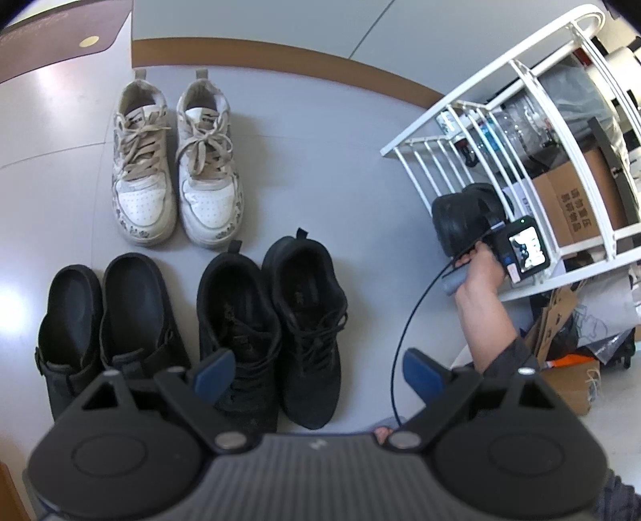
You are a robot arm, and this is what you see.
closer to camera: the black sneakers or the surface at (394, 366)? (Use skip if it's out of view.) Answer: black sneakers
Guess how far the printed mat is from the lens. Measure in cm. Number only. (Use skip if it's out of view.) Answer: skip
